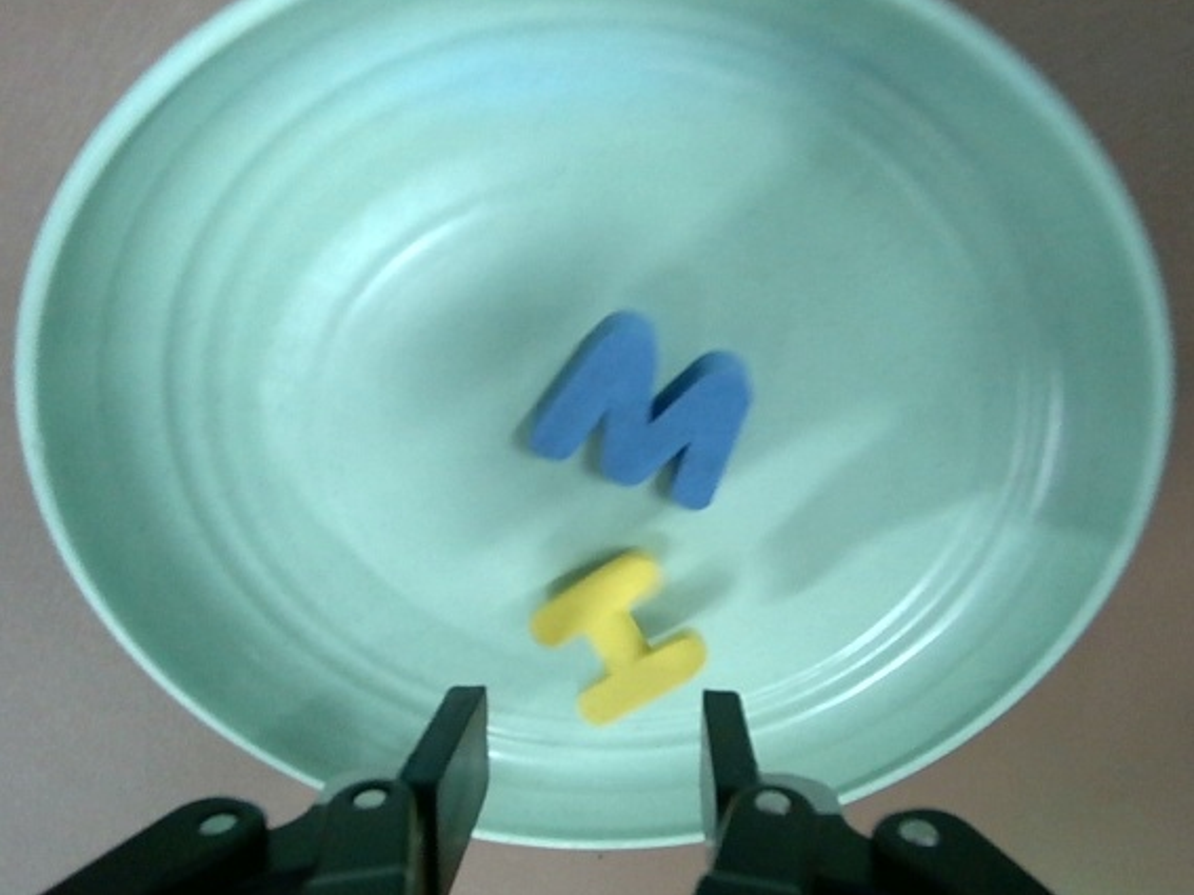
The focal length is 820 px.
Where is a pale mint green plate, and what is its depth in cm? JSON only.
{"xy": [327, 253], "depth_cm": 14.1}
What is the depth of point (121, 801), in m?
0.233
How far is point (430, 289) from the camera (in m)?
0.147
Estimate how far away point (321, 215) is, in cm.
13.7
